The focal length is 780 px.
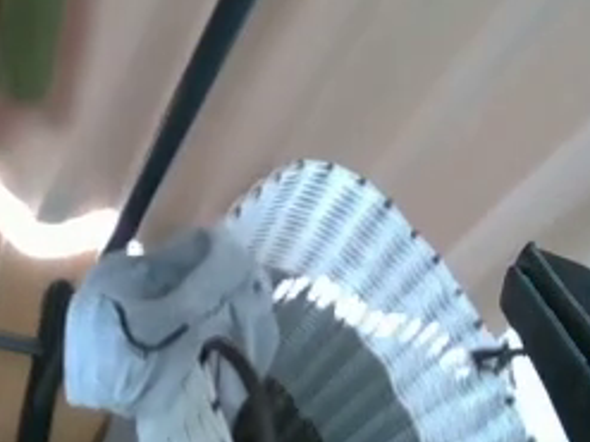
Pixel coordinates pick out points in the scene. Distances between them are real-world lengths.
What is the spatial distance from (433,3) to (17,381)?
2.079ft

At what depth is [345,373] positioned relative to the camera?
2.816 ft

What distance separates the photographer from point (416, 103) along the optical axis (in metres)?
0.953

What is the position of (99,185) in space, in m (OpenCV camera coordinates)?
(-0.254, -0.047, 0.991)

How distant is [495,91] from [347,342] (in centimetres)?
34.0

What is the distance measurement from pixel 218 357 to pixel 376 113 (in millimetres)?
511

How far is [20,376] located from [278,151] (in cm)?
42.5

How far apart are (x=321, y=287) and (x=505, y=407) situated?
0.225 metres

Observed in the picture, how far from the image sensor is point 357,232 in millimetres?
791

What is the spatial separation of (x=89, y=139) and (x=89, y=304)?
40.5 centimetres

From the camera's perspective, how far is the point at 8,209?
0.994m

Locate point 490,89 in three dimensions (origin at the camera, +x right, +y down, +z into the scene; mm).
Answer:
(217, -146, 945)

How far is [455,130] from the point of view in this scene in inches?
39.14

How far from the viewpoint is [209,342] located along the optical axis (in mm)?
513

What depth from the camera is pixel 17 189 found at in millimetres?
980

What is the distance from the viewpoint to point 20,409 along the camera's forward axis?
889mm

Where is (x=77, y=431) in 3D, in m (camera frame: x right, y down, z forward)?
(-0.267, 0.258, 0.910)

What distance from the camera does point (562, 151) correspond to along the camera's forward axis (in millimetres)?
1027
